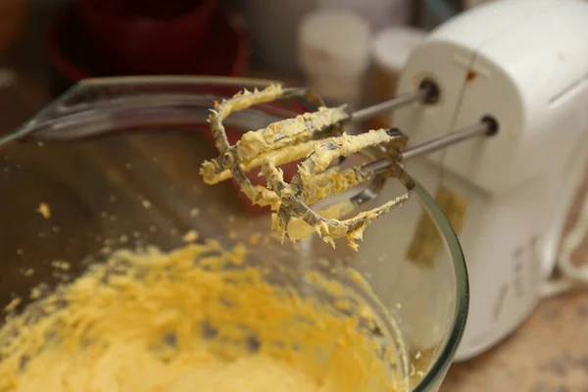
The beater shaft seen at (x=437, y=144) or the plastic container lid seen at (x=334, y=43): which one is farther away from the camera?
I think the plastic container lid.
For the plastic container lid seen at (x=334, y=43), is its width over 5 inches? Write 1 for yes and 0 for no.
0
